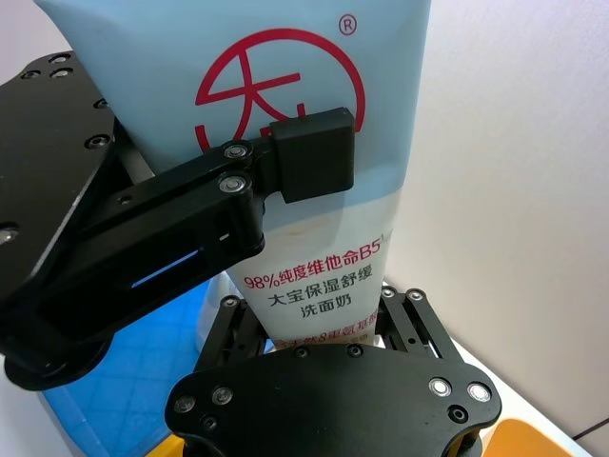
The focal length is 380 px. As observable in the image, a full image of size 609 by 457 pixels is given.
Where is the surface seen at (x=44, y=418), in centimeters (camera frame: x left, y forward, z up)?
(24.5, 34.7, -17.9)

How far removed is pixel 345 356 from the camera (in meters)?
0.118

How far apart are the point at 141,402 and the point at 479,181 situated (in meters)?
0.445

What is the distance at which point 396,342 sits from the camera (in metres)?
0.137

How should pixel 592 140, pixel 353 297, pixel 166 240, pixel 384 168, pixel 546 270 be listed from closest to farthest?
pixel 166 240 < pixel 384 168 < pixel 353 297 < pixel 592 140 < pixel 546 270

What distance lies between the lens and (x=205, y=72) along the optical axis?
0.075 meters

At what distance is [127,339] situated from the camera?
429 mm

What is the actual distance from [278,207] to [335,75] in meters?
0.034

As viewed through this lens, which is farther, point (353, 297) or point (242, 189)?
point (353, 297)

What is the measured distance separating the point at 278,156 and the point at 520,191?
0.408 metres

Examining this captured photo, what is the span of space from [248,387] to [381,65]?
9.4 cm

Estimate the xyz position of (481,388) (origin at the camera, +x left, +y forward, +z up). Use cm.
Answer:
(-5.2, 11.0, -4.8)

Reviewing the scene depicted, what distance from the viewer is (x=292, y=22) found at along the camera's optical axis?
0.072 metres

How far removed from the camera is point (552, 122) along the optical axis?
36.4cm

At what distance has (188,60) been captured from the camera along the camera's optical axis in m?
0.073

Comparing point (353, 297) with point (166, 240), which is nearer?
point (166, 240)

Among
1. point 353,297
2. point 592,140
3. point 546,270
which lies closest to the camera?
point 353,297

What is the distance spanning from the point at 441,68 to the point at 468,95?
4.6 cm

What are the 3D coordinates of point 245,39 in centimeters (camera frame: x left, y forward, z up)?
(1.2, 7.2, 3.7)

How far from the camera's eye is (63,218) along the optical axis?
2.70 inches

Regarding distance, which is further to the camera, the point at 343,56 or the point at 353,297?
the point at 353,297

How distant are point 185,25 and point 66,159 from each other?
0.038 meters

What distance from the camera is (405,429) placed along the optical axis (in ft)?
0.325
